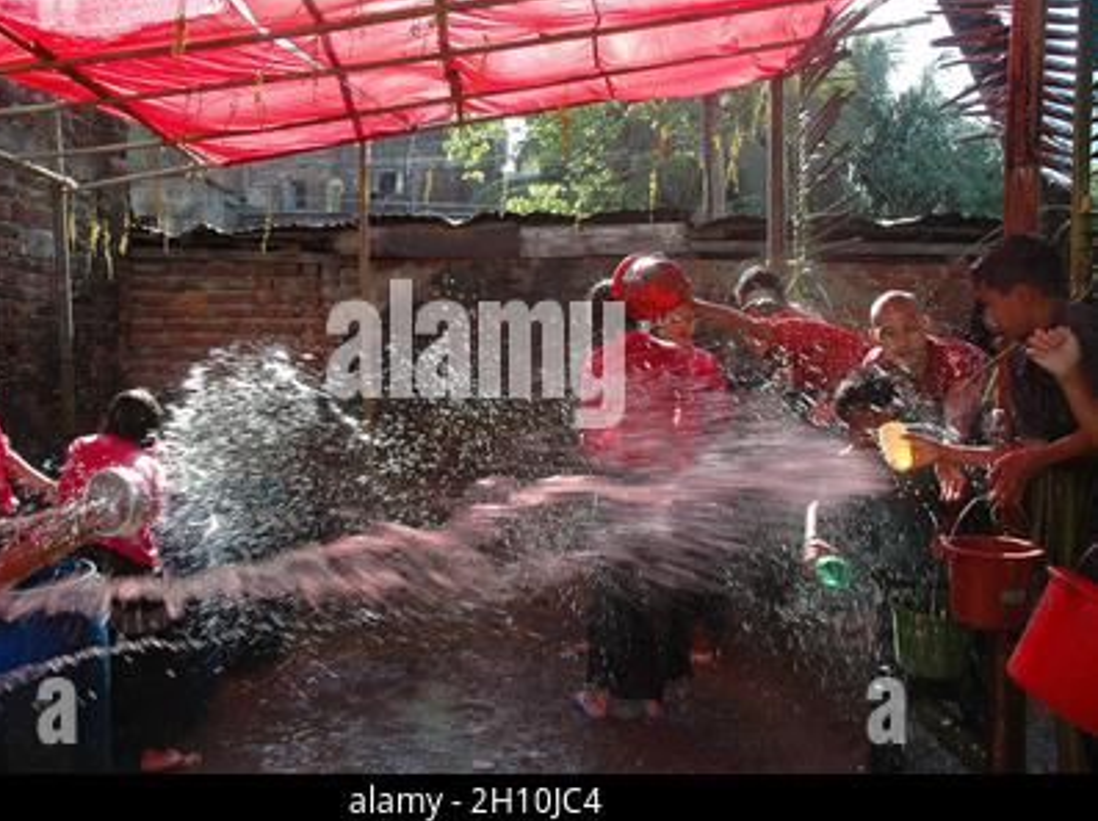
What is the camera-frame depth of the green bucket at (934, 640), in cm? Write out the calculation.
Opposite edges: (893, 641), (969, 641)
Real span across the line of sight ~ 26.2 cm
Apparent span = 969 - 893 = 76 px
Focal length ~ 860 px
Distance from the camera = focal length * real span / apparent span = 860 * 26.2 / 76 = 296.5 cm
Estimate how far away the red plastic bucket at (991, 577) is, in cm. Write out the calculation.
Opposite edges: (940, 554), (1044, 554)
Real span across the line of sight ~ 31.6 cm
Apparent span = 1044 - 940 = 104 px
Distance from the camera = focal length * real span / apparent span = 860 * 31.6 / 104 = 261.3 cm
